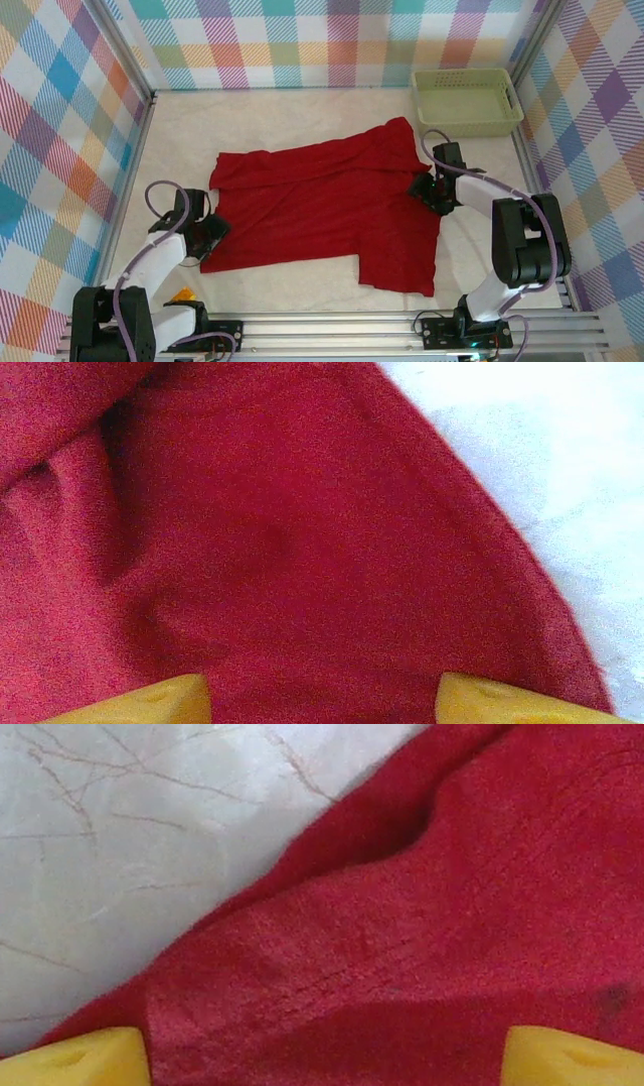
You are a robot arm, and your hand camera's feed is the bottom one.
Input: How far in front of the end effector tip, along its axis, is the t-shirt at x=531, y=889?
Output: Something like 2.1 centimeters.
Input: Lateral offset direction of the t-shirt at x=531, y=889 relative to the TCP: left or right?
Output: The answer is right.
